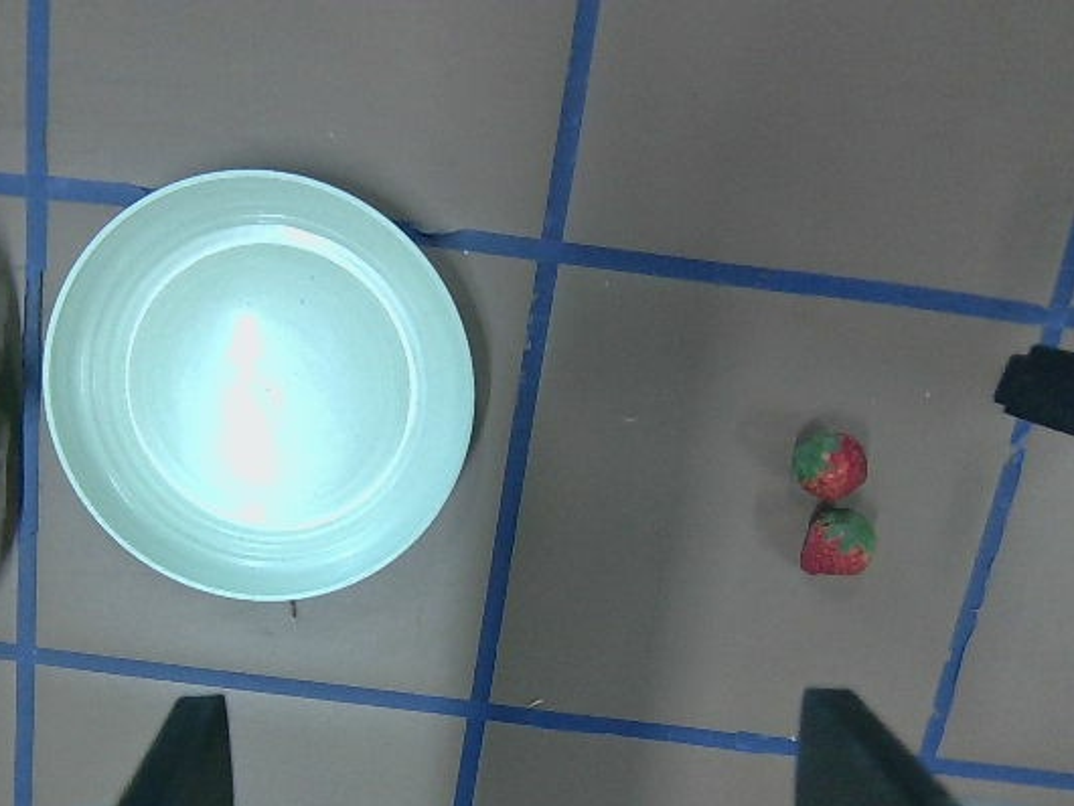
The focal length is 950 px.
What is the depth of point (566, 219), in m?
0.432
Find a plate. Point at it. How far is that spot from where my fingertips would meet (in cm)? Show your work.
Where the fingertips would meet: pixel (511, 713), depth: about 15.9 cm
Plate: pixel (260, 385), depth: about 44.7 cm
Forward = object depth - fingertip depth = 44.7 - 15.9 = 28.8 cm
Right of the fingertips: about -9.8 cm
Down from the fingertips: about -8.4 cm
Straight-line distance = sqrt(forward^2 + right^2 + down^2) = sqrt(28.8^2 + (-9.8)^2 + (-8.4)^2) = 31.6 cm
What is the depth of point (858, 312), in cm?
44.0
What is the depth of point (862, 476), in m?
0.436
